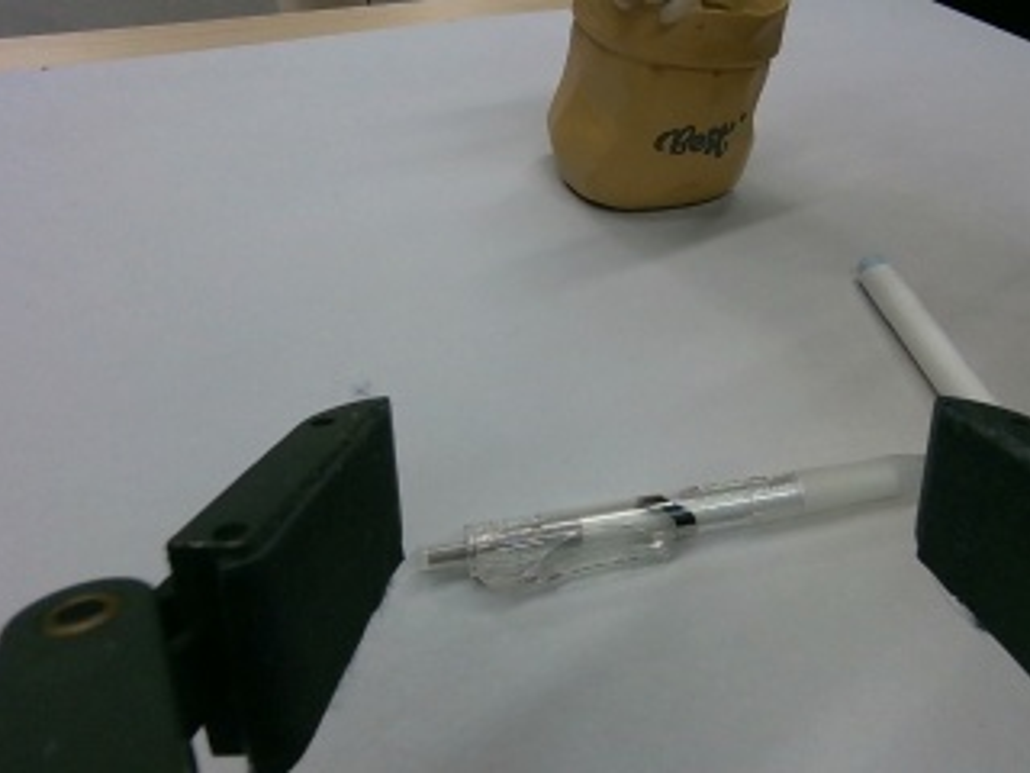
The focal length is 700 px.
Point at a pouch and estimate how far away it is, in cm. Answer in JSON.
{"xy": [664, 98], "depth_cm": 24.7}
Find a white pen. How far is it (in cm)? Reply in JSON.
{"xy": [925, 333], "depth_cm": 23.3}
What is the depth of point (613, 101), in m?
0.25
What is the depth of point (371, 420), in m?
0.09
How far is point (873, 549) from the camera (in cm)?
18.2
